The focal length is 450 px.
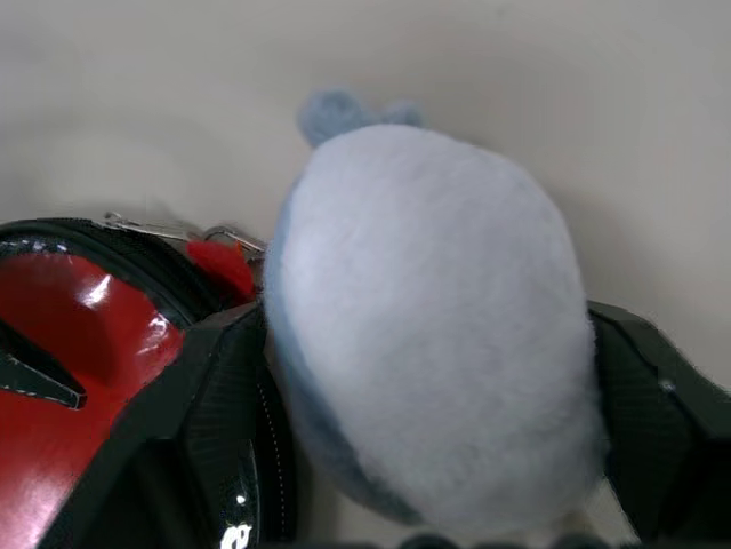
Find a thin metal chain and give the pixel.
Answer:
(137, 227)

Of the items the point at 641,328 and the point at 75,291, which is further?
the point at 75,291

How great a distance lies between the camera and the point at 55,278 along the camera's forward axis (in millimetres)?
156

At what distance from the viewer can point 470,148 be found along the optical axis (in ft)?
0.29

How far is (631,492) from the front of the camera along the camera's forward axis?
71mm

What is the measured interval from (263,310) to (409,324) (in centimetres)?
3.9

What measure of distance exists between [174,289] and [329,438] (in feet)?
0.29

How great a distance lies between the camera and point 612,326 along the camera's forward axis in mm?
77

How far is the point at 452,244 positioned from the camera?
0.07 metres

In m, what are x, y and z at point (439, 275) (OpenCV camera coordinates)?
(0.013, 0.000, 0.073)

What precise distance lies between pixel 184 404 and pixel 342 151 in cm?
5.1

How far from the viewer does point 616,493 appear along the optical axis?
75 millimetres

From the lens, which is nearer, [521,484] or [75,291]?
[521,484]

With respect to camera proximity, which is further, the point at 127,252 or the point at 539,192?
the point at 127,252

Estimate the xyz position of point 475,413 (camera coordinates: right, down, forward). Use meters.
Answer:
(0.018, 0.022, 0.071)

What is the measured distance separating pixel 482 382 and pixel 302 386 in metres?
0.03

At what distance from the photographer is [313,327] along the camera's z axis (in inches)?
3.01

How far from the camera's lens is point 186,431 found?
0.06m
